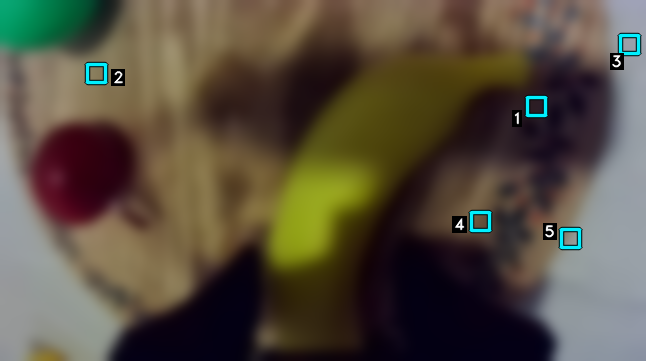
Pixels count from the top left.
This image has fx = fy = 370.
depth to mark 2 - 165 millimeters.
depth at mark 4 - 133 millimeters.
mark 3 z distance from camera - 107 millimeters.
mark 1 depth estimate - 115 millimeters.
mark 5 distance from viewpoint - 137 millimeters.
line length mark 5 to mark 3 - 90 millimeters.
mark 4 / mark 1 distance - 49 millimeters.
